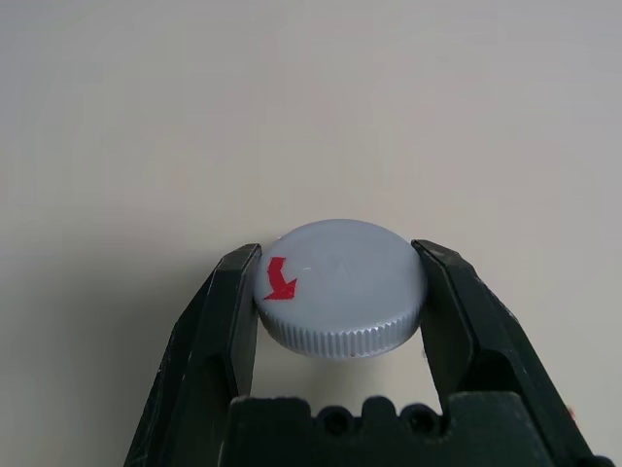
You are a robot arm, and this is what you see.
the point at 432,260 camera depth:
11 cm.
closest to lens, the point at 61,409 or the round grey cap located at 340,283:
The round grey cap located at 340,283.
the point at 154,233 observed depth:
19 cm.
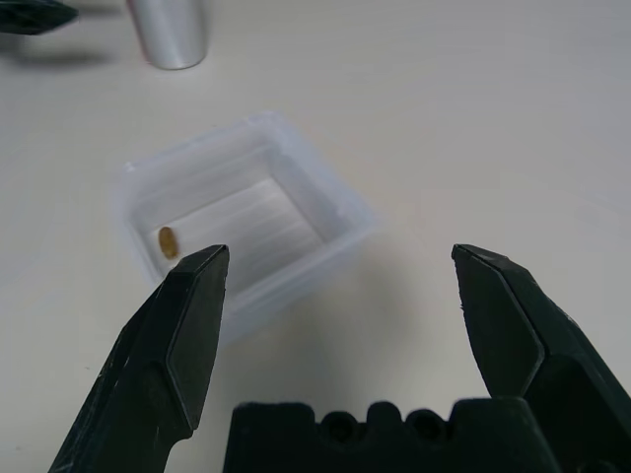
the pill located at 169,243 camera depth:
23 cm.
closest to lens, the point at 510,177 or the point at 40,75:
The point at 510,177.
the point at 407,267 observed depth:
24 cm.
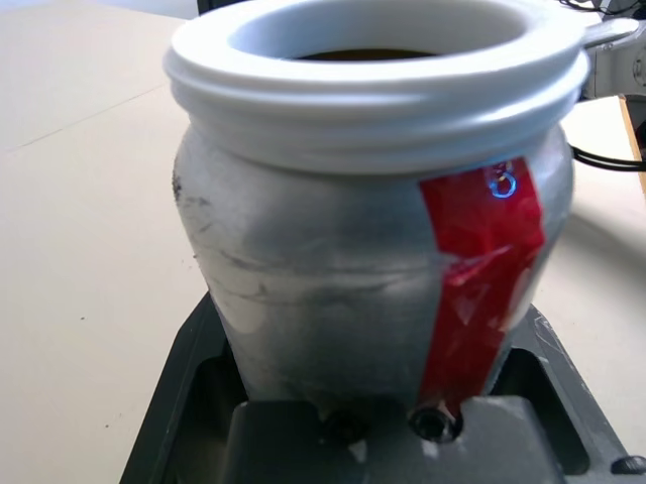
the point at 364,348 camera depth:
6 cm.
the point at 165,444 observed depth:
7 cm.
